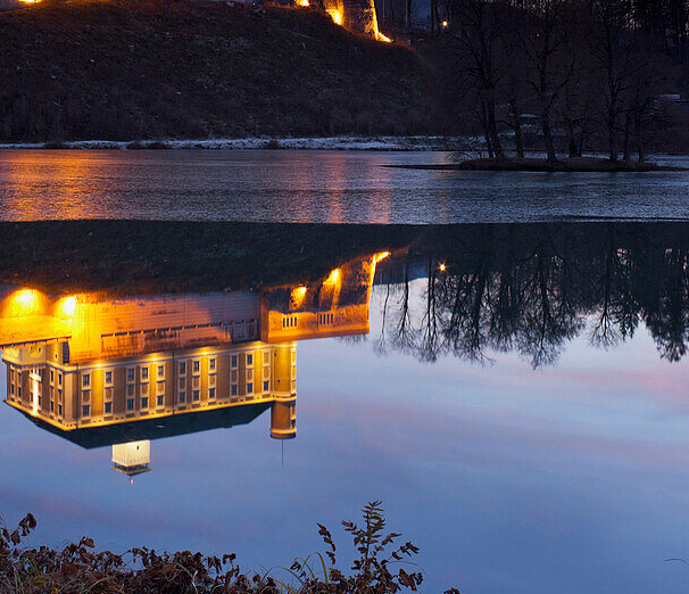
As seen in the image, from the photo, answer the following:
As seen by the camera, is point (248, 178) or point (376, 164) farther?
point (376, 164)

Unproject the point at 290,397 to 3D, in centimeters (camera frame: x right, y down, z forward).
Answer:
(-39, 72, 799)

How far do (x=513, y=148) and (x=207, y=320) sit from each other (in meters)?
54.6

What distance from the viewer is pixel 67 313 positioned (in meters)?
10.6

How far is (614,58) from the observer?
49939 millimetres

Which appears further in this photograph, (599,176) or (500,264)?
(599,176)

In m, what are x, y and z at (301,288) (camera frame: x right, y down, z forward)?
(-0.49, -0.10, 12.78)

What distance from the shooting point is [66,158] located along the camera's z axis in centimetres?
5195

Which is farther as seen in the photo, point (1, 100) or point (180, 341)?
point (1, 100)

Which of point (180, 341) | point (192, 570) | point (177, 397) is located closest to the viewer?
point (192, 570)

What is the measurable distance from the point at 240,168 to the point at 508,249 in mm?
28174

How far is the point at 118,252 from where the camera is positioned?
15.6 meters

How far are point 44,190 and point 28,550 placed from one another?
84.0ft

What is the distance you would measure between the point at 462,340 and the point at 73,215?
1318 cm

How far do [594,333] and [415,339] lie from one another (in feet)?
5.68

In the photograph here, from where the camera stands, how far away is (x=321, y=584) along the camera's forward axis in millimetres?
4266

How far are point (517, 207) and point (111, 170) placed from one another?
2066 cm

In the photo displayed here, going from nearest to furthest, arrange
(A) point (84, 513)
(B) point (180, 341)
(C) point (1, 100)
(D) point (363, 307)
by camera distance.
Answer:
(A) point (84, 513) → (B) point (180, 341) → (D) point (363, 307) → (C) point (1, 100)

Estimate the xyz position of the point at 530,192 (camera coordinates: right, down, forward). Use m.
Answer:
(5.30, -2.98, 31.90)

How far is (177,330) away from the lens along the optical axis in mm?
9668

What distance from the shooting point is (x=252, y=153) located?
215 feet

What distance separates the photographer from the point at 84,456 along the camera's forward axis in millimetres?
6135

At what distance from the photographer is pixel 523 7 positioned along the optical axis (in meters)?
46.8
